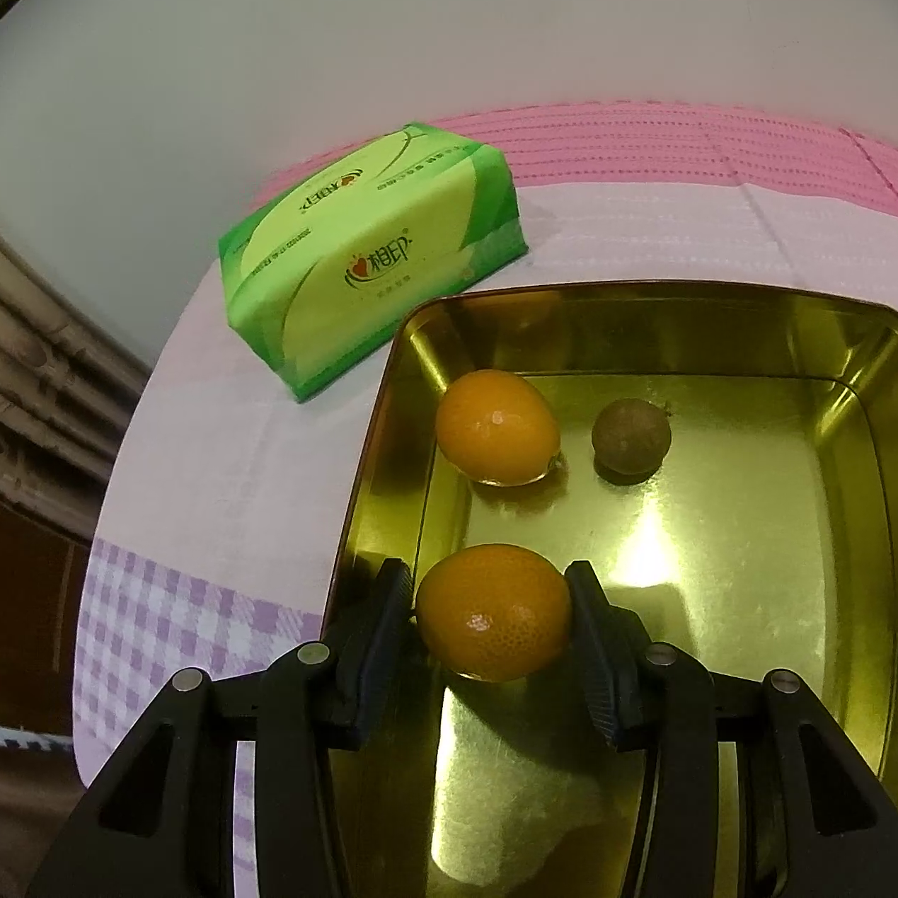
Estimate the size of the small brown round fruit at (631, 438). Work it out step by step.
True size ≈ 2.5 cm
Opposite edges: (631, 398), (631, 476)
Apparent size = 476 − 398 = 78 px
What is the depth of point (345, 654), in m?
0.07
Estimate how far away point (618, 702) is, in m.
0.06
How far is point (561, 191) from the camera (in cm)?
21.7
